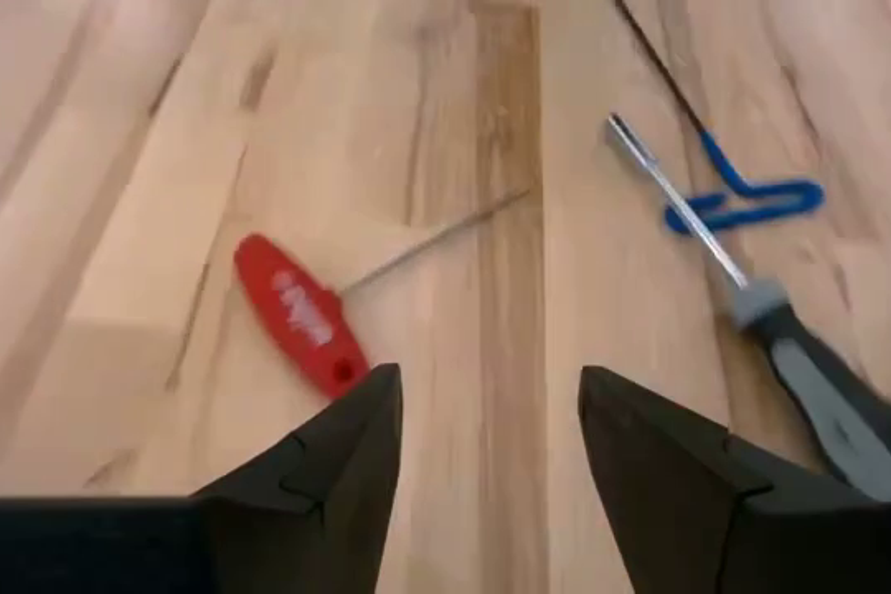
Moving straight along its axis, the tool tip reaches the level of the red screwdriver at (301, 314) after 7 centimeters.
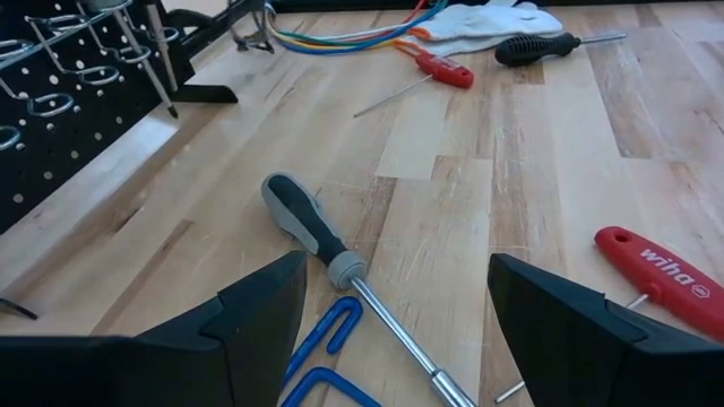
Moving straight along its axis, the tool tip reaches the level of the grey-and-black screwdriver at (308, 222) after 12 centimeters.
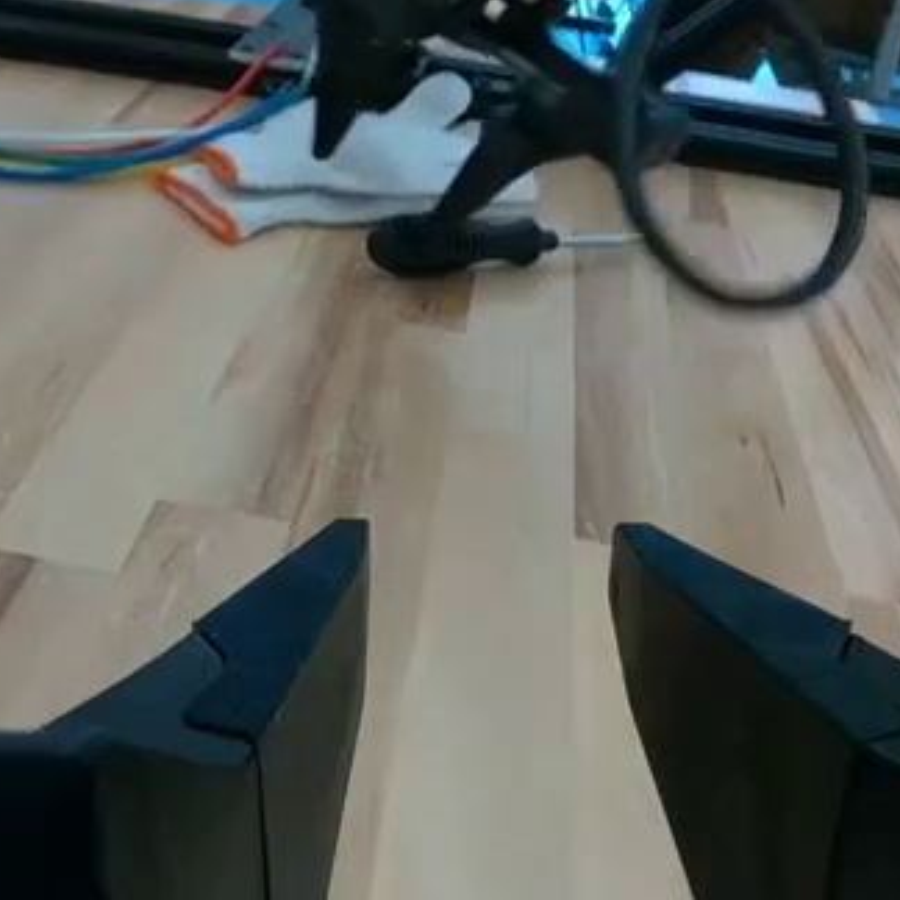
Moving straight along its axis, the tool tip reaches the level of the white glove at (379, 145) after 40 centimeters.
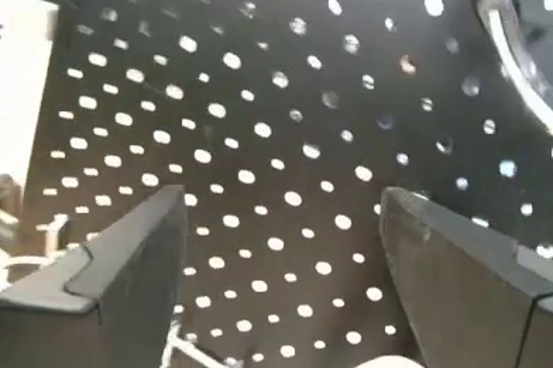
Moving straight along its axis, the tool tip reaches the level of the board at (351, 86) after 10 centimeters.
